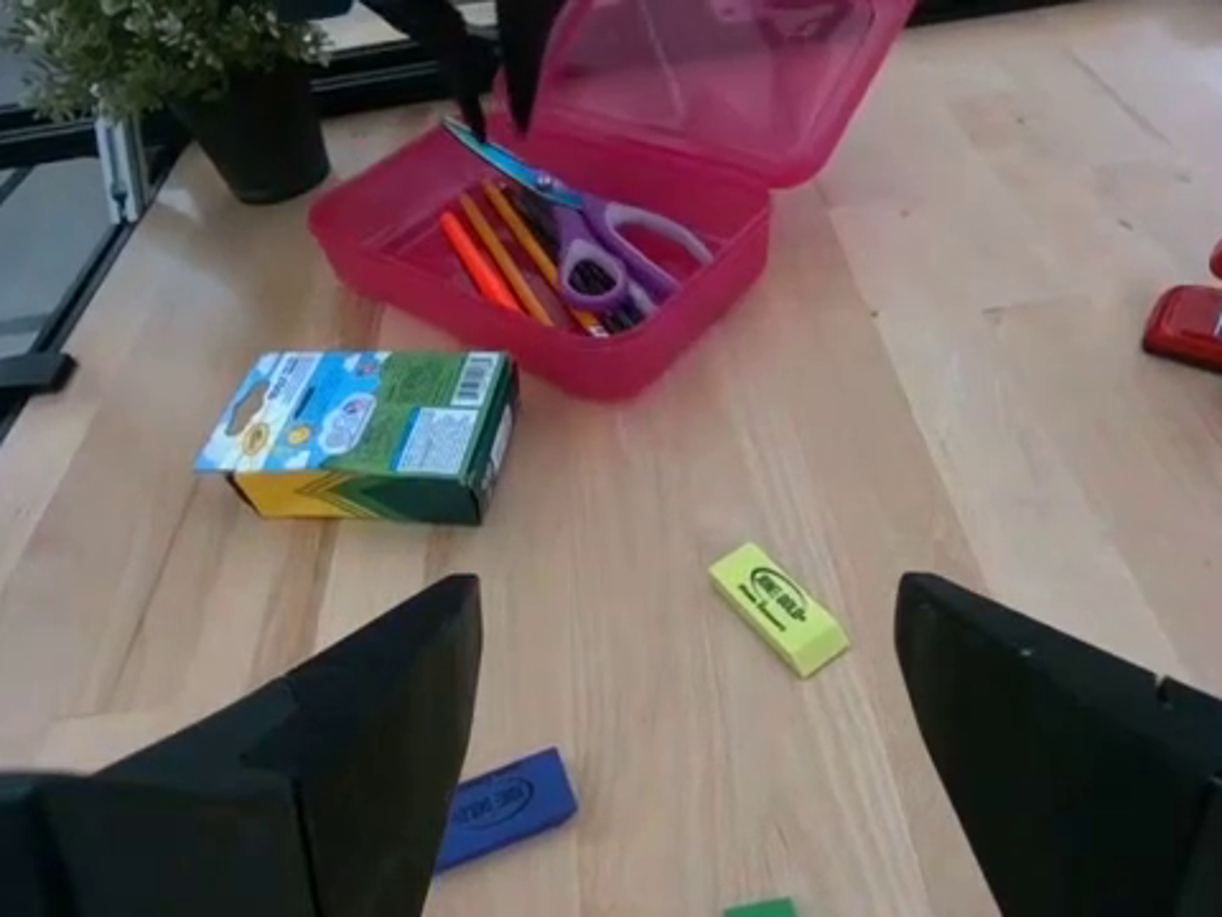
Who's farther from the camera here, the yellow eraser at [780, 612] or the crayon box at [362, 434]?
crayon box

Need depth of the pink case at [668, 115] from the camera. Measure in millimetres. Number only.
446

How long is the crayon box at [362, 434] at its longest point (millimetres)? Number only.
123

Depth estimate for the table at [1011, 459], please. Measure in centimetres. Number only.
30.7

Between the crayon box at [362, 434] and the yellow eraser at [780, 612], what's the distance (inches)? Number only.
6.8

